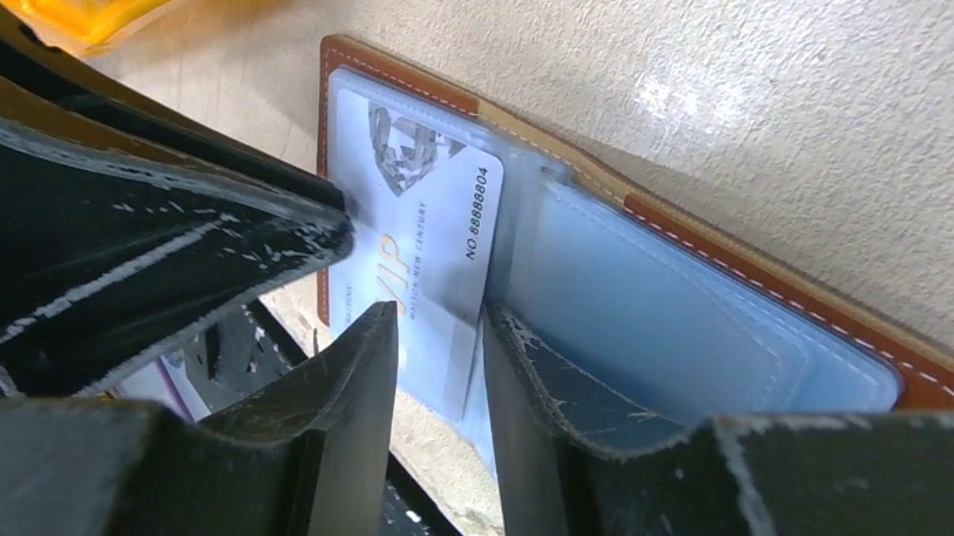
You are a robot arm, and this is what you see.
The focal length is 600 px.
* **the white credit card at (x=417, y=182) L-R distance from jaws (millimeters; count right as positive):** -5
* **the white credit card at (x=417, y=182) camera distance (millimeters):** 147
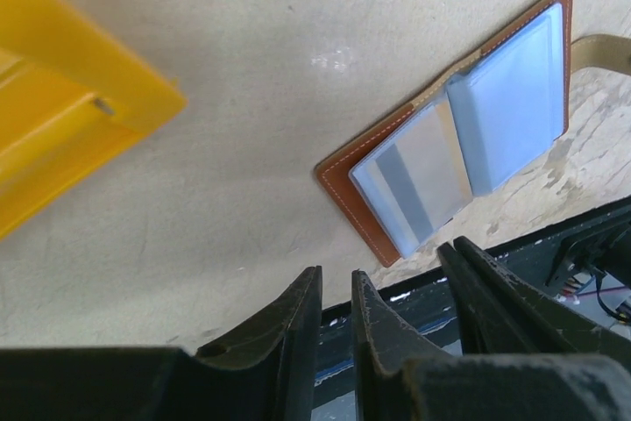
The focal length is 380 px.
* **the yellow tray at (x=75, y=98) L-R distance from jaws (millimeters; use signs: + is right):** -55
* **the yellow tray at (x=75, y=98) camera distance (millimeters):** 83
